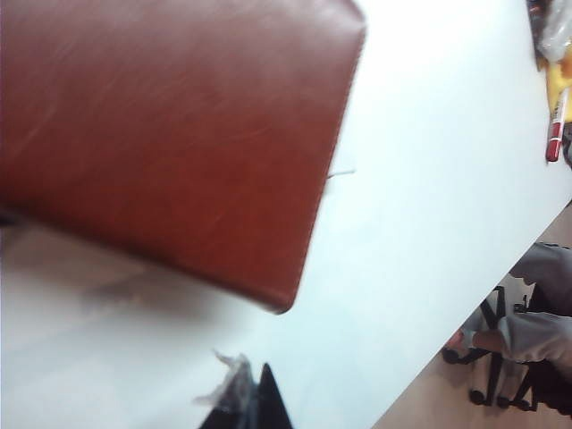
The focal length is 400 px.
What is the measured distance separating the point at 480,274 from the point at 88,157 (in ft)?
1.321

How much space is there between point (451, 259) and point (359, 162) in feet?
0.518

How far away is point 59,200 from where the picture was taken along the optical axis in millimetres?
104

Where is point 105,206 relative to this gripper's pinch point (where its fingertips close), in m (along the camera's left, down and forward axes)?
(0.042, -0.041, 0.017)

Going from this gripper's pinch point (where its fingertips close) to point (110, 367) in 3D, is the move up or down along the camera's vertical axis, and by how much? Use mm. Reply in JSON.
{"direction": "down", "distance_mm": 20}

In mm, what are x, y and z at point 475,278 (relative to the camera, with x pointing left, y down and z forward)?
(-181, 63, 408)

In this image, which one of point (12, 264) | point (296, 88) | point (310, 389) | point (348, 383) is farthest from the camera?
point (348, 383)

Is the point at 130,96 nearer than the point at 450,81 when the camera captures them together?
Yes

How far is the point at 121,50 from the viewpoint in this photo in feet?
0.377

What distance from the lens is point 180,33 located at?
128 millimetres

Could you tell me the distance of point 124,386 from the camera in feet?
0.519

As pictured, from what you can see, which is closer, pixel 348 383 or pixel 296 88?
pixel 296 88

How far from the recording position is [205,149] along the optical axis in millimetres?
135

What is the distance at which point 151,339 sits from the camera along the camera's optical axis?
167 mm

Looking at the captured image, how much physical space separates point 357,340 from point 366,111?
0.156 meters

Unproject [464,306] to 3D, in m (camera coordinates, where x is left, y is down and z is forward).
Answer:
(-0.162, 0.086, 0.387)

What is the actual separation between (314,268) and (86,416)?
0.133 meters

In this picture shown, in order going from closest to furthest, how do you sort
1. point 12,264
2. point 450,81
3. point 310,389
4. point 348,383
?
point 12,264 → point 310,389 → point 348,383 → point 450,81

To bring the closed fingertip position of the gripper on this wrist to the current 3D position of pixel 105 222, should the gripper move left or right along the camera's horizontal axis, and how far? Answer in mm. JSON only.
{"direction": "left", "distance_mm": 43}

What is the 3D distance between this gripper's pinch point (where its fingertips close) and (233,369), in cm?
10.8

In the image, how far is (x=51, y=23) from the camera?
4.02 inches

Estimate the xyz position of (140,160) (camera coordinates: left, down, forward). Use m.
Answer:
(0.045, -0.016, 0.119)

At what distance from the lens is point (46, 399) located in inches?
5.47

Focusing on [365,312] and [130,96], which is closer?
[130,96]

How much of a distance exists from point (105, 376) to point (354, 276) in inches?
6.28

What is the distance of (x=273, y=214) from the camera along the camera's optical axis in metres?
0.156

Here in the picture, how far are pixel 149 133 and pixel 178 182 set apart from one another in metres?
0.017
